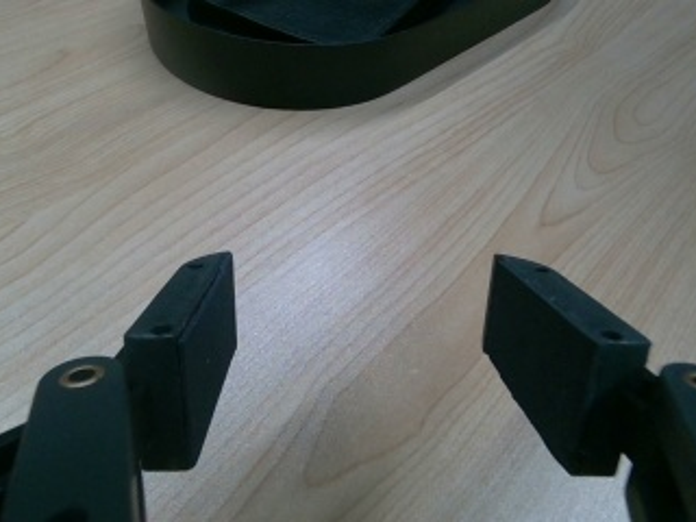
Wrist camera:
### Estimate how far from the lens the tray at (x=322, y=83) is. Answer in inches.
8.1 inches.

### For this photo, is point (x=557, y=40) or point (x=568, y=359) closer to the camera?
Point (x=568, y=359).

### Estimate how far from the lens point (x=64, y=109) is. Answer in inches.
7.7 inches.

